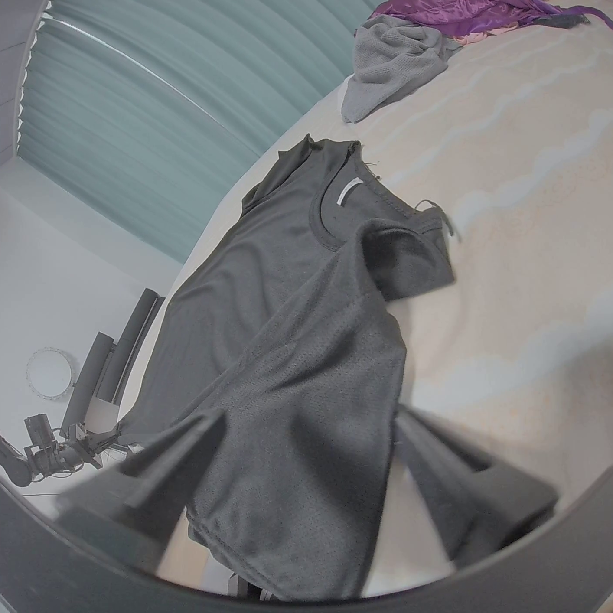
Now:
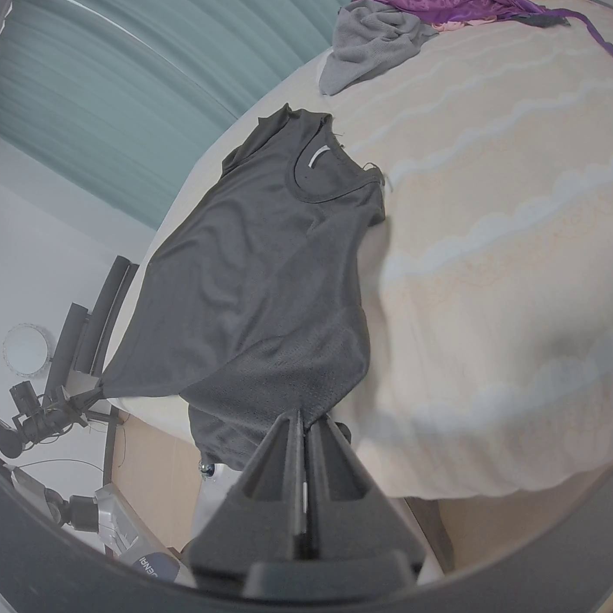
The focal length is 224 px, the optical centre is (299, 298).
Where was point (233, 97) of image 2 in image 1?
[254, 135]
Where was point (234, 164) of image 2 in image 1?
[254, 202]
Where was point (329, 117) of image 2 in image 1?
[358, 145]
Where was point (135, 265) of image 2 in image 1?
[162, 299]
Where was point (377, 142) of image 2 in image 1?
[425, 171]
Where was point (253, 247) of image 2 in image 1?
[271, 309]
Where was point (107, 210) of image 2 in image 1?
[136, 243]
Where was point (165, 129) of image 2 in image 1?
[192, 167]
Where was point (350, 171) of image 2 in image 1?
[396, 211]
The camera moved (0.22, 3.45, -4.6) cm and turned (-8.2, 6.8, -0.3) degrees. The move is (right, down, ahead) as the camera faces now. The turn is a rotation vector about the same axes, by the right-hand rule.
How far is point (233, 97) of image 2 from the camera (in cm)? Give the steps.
Match in image 1: (254, 135)
Lens distortion: too large to triangulate
Depth: about 118.5 cm
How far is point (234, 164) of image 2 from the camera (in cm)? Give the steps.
Match in image 1: (254, 202)
Lens distortion: too large to triangulate
Depth: about 39.3 cm
